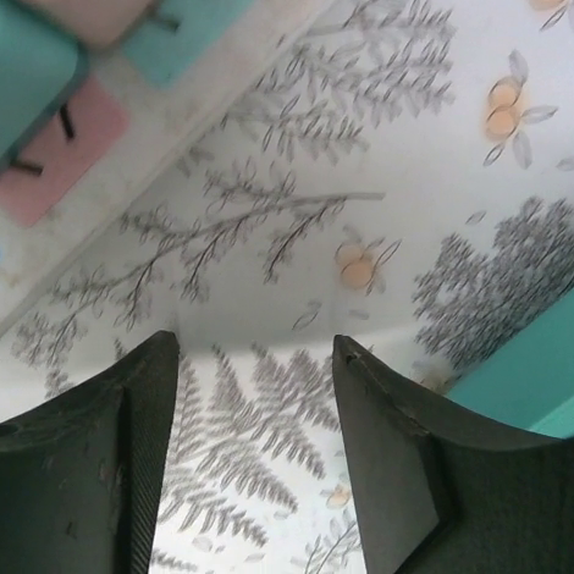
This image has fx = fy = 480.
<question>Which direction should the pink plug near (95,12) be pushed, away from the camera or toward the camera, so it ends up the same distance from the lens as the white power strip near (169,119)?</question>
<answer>away from the camera</answer>
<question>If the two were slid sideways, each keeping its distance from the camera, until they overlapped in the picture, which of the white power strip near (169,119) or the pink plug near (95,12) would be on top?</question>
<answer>the pink plug</answer>
